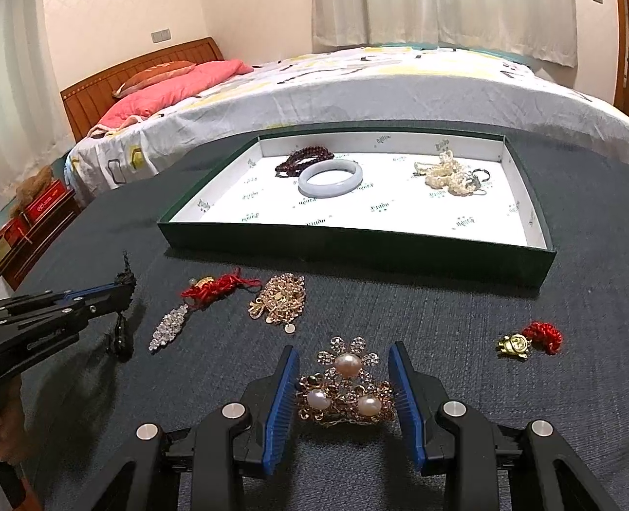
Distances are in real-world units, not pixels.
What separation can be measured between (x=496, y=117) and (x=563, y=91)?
20.7cm

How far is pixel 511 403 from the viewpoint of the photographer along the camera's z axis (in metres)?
0.113

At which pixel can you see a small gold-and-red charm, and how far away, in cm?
(530, 340), 13.2 cm

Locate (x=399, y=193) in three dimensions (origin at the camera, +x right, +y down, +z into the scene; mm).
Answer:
(80, -60, 273)

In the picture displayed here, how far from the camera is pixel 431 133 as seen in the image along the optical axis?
12.31 inches

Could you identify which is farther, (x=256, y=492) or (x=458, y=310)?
(x=458, y=310)

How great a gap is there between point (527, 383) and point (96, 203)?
747 mm

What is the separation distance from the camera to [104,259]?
315mm

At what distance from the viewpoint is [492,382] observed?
126 millimetres

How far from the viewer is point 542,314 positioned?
14.6 centimetres

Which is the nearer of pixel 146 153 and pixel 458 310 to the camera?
pixel 458 310

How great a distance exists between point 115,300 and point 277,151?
0.294 m

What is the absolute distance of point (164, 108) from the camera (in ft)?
3.500

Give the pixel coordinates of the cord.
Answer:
(120,336)

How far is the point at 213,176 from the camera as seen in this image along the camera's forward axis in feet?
1.092

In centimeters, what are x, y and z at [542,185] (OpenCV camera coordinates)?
(25.0, -8.5, 25.6)

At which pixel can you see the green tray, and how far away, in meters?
(338, 247), 0.200 meters

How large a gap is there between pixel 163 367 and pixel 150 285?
0.324ft

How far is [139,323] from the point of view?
0.705ft

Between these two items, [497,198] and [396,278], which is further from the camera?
[497,198]
